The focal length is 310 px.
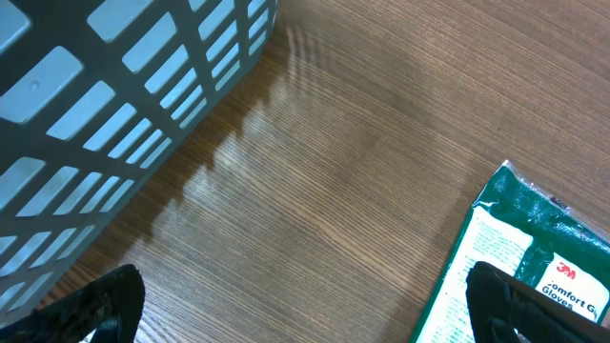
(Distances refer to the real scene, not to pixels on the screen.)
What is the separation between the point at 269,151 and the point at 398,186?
0.380 ft

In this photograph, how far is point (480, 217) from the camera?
259mm

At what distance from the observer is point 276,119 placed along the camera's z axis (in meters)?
0.27

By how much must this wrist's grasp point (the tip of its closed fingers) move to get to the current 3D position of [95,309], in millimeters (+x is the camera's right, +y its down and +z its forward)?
(-48, -2, -25)

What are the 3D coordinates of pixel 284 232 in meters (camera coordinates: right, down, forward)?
(-0.018, 0.049, 0.253)

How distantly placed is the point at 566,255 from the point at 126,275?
317mm

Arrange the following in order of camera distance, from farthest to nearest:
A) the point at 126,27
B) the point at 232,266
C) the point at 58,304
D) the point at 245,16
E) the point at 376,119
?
the point at 376,119
the point at 232,266
the point at 245,16
the point at 126,27
the point at 58,304

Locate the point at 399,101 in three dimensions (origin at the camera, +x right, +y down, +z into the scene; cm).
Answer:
(8.5, -6.5, 28.4)

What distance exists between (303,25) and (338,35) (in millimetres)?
35

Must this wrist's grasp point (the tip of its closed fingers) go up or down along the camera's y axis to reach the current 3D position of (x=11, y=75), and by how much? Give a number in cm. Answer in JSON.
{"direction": "up", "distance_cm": 6.0}

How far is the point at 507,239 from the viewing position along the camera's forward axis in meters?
0.26

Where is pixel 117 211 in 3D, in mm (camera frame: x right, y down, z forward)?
(-142, 30, 230)

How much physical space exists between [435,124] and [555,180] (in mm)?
122

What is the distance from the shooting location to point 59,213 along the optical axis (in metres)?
0.15

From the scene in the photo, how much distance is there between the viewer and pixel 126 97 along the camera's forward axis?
134mm

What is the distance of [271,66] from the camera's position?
0.28 m

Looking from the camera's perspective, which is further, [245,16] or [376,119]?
[376,119]

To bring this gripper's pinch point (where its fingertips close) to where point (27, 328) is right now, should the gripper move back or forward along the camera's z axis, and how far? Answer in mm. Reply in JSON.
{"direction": "back", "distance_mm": 35}

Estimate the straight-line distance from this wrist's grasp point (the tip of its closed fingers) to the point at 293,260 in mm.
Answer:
159

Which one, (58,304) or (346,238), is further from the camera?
(346,238)

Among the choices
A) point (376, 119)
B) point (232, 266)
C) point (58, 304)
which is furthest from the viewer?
point (376, 119)

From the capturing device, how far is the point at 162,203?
25.0 cm

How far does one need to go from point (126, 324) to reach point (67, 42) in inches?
3.26

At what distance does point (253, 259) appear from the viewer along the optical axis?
0.812 feet

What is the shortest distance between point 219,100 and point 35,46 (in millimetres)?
168

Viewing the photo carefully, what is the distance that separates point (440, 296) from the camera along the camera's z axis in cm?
24.8
